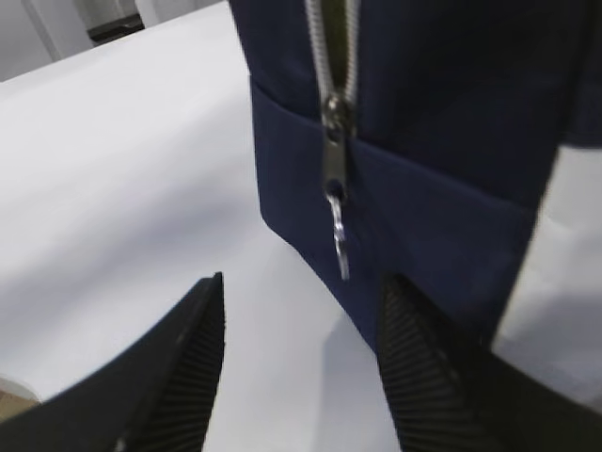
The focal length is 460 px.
range to the spot at (503,394) ... 6.9 cm
range to the spot at (170,17) ... 147.0 cm
range to the spot at (405,410) ... 9.7 cm
